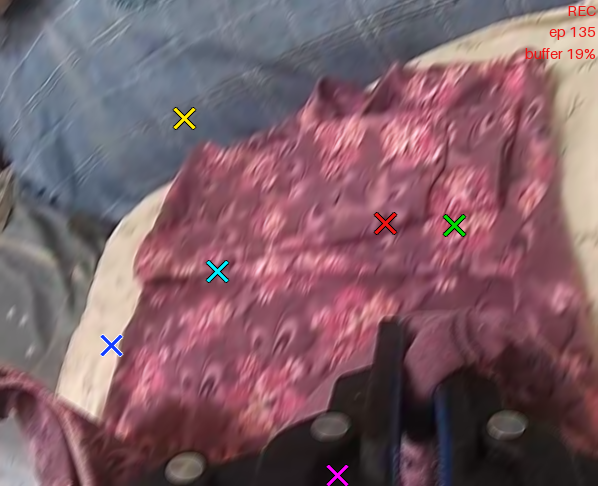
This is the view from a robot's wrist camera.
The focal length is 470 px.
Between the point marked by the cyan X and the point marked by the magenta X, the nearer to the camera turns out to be the point marked by the magenta X.
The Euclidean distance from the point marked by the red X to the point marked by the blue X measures 34 cm.
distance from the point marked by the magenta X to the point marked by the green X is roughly 26 cm
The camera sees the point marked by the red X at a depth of 35 cm.
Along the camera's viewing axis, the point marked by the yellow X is 62 cm out.
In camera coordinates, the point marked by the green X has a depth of 31 cm.
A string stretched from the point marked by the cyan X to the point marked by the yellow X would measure 28 cm.
